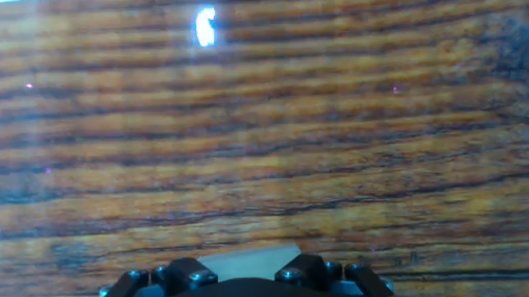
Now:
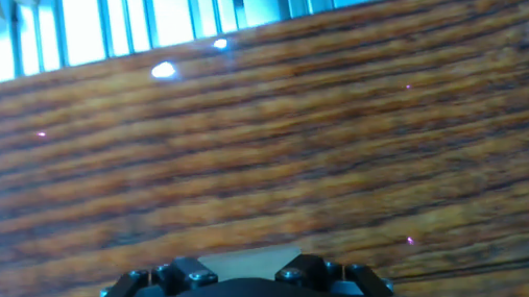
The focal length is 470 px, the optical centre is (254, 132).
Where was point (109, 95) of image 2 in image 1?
[21, 39]
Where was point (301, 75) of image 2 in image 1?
[233, 43]
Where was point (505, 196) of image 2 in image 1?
[436, 201]
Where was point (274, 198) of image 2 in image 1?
[185, 172]
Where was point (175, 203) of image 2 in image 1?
[77, 165]
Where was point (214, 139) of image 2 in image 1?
[129, 100]
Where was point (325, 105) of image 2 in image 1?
[254, 79]
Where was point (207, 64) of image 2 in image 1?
[132, 17]
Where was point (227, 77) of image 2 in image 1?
[153, 35]
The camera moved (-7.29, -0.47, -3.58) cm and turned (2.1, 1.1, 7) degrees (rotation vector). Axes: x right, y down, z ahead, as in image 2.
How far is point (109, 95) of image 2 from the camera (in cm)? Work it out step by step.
Match in image 1: (21, 39)
Lens distortion: small
Corrected for the turn = (21, 39) rotated by (-2.1, -1.1, -7) degrees = (2, 86)
Disparity in x = 2 − 109 = -107 px
Pixels from centre = 2 − 254 = -252 px
Depth = (focal length × move right − pixels from centre × move ahead) ÷ disparity = (470 × (-7.29) − (-252) × (-3.58)) ÷ (-107) = (-3426.3 − 902.16) ÷ (-107) = -4328.46 ÷ (-107) = 40.5 cm
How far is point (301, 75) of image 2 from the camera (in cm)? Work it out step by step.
Match in image 1: (233, 43)
Lens distortion: small
Corrected for the turn = (233, 43) rotated by (-2.1, -1.1, -7) degrees = (215, 64)
Disparity in x = 215 − 301 = -86 px
Pixels from centre = 215 − 254 = -39 px
Depth = (focal length × move right − pixels from centre × move ahead) ÷ disparity = (470 × (-7.29) − (-39) × (-3.58)) ÷ (-86) = (-3426.3 − 139.62) ÷ (-86) = -3565.92 ÷ (-86) = 41.5 cm
